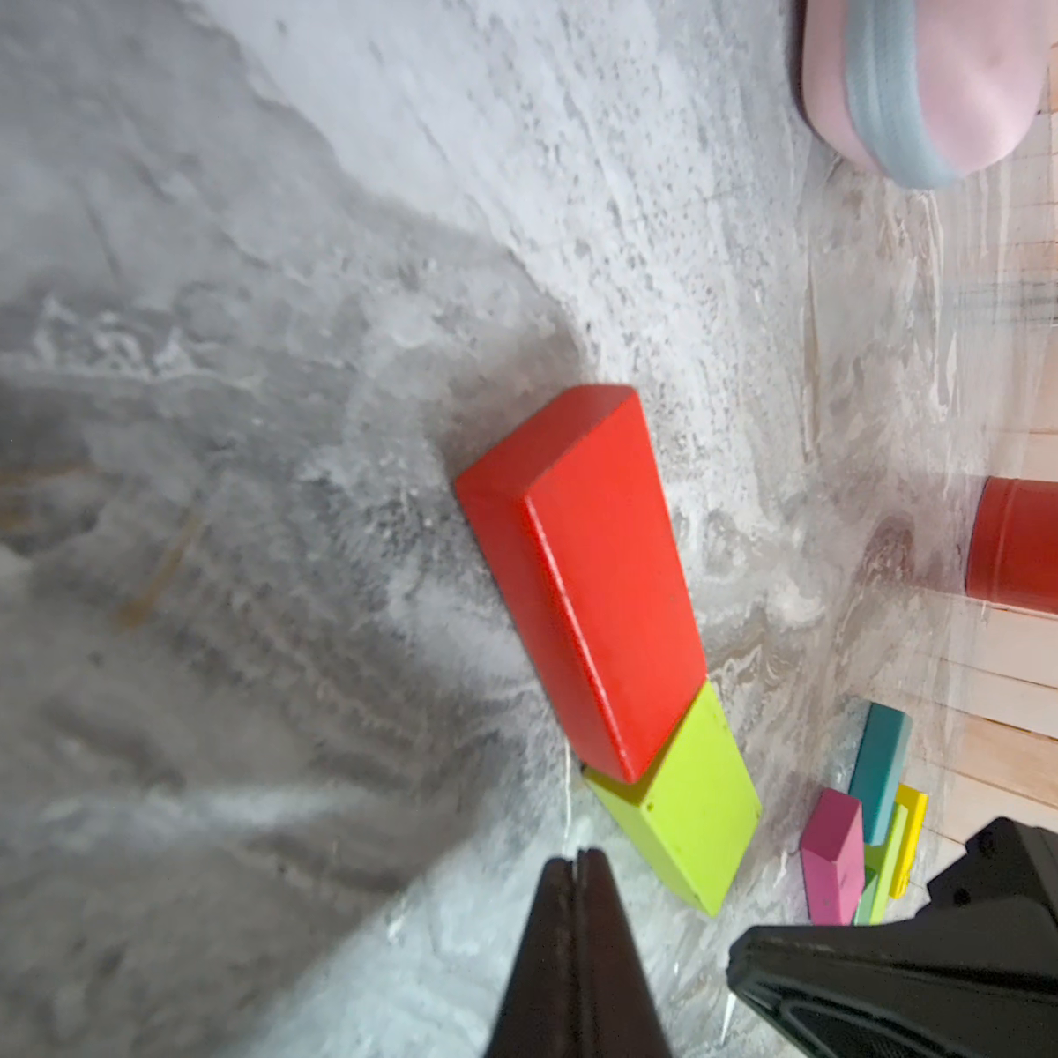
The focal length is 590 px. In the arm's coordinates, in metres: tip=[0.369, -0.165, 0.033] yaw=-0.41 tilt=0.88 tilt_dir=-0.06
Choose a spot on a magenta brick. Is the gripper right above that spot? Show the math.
Magenta brick: pixel (834, 857)
Where the gripper would land: (507, 831)
Error right in the image ≈ 0.153 m
Error up in the image ≈ -0.088 m
Image right, in the arm's axes = (cos(yaw), sin(yaw)) = (cos(-0.41), sin(-0.41)) = (0.917, -0.399)
Image up, in the arm's axes = (-sin(yaw), cos(yaw)) = (0.399, 0.917)
Move = error right × image right + error up × image up = 0.153 × (0.917, -0.399) + (-0.088) × (0.399, 0.917) = (0.105, -0.142) m
Target = tip + move = (0.369, -0.165) + (0.105, -0.142) = (0.474, -0.307) m
Length of the move = √(0.105² + (-0.142)²) = 0.177 m
Lined up (within 0.02 m)? 0.177 ≥ 0.02, so no
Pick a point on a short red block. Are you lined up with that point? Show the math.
Short red block: pixel (564, 501)
Where the gripper would land: (507, 831)
Error right in the image ≈ -0.003 m
Error up in the image ≈ 0.057 m
Image right, in the arm's axes = (cos(yaw), sin(yaw)) = (cos(-0.41), sin(-0.41)) = (0.917, -0.399)
Image up, in the arm's axes = (-sin(yaw), cos(yaw)) = (0.399, 0.917)
Move = error right × image right + error up × image up = -0.003 × (0.917, -0.399) + 0.057 × (0.399, 0.917) = (0.020, 0.053) m
Target = tip + move = (0.369, -0.165) + (0.020, 0.053) = (0.389, -0.112) m
Length of the move = √(0.020² + 0.053²) = 0.057 m
Lined up (within 0.02 m)? 0.057 ≥ 0.02, so no
